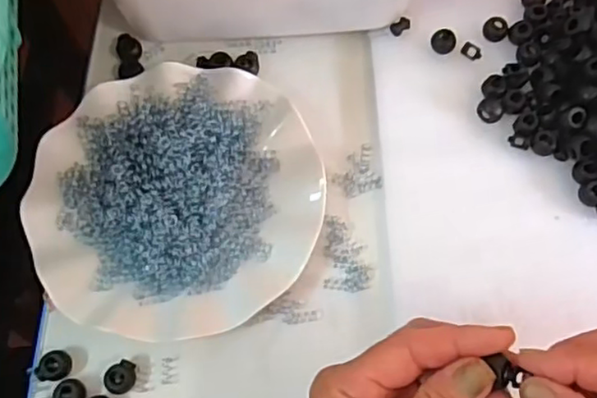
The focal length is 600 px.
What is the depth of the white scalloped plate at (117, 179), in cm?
37.9
